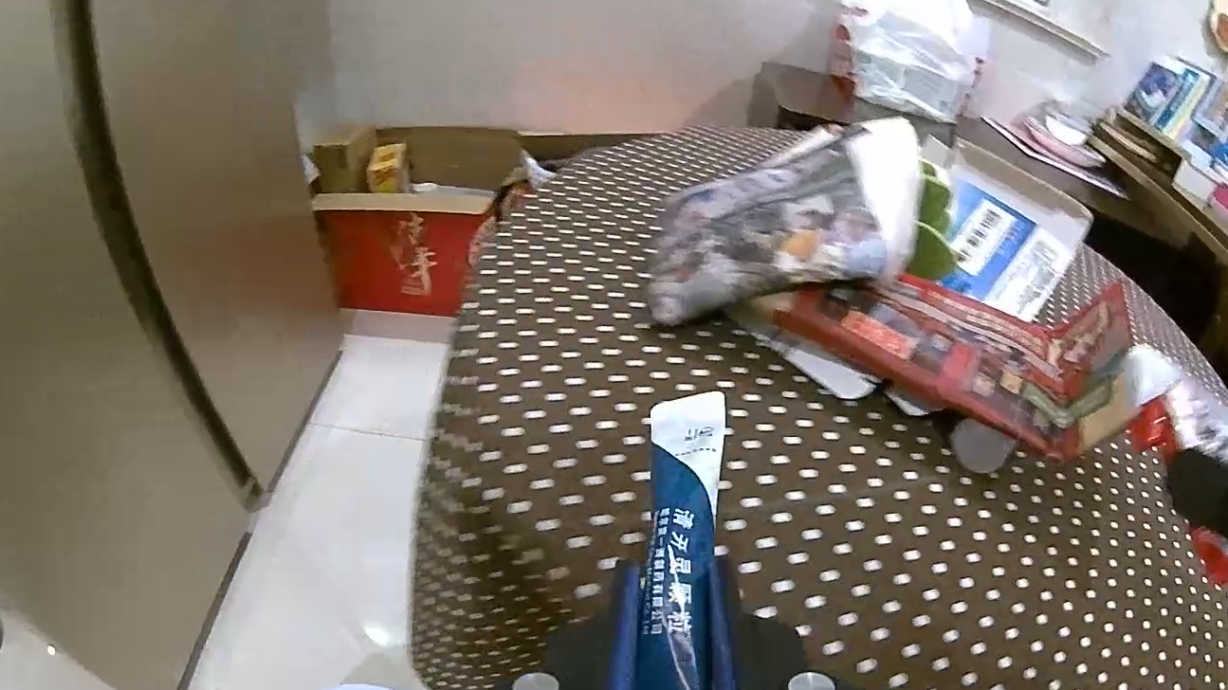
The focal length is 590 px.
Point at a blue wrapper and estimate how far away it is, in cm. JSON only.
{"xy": [687, 429], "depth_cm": 14.5}
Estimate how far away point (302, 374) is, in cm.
100.9
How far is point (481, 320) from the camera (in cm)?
24.5
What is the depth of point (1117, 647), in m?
0.169
